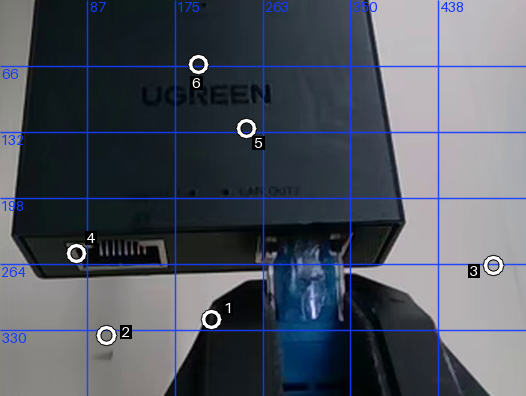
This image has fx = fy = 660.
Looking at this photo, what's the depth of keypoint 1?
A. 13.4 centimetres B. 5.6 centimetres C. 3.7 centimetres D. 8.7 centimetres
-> D
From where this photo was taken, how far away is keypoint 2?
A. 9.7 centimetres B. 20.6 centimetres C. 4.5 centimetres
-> B
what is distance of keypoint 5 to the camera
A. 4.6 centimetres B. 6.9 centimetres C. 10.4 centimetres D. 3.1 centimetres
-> C
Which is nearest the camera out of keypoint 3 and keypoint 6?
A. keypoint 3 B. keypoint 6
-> B
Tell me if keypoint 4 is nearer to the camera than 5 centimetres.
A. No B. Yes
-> A
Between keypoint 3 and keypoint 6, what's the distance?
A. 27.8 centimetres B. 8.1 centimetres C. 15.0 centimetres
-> A
